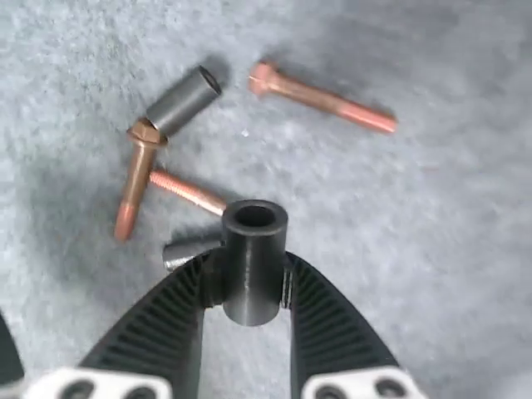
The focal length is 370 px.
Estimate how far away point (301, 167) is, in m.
0.20
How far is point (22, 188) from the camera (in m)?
0.21
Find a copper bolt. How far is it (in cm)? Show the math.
Position in the image: (264, 78)
Endpoints: (250, 75), (392, 117)
Size in pixels = sqrt((392 - 250)^2 + (117 - 75)^2) = 148 px
Actual size: about 7.2 cm
Depth = focal length * actual size / size in pixels = 370 * 7.2 / 148 = 18.0 cm
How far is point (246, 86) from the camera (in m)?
0.19
